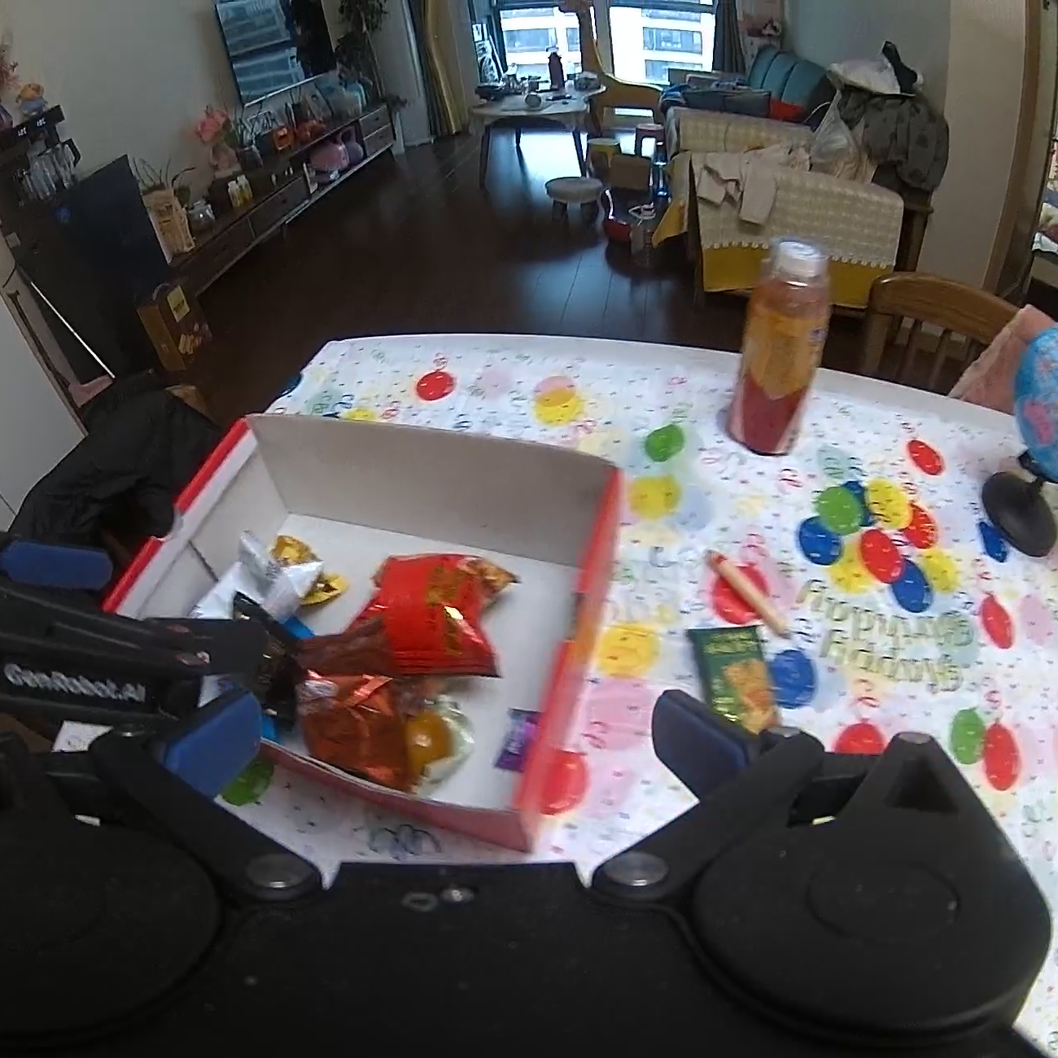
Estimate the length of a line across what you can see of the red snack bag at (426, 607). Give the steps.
True span ≈ 7.4 cm
Edges: (419, 676), (433, 554)
Span in the image = √((433 − 419)² + (676 − 554)²) = 123 px
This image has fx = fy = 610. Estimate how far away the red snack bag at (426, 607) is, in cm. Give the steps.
Depth = focal length × true span ÷ span in the image = 610 × 7.4 ÷ 123 = 36.7 cm
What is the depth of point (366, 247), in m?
2.620
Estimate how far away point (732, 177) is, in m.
1.409
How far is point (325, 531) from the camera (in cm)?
48.8
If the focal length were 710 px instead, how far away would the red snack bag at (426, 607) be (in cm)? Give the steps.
Depth = focal length × true span ÷ span in the image = 710 × 7.4 ÷ 123 = 42.7 cm
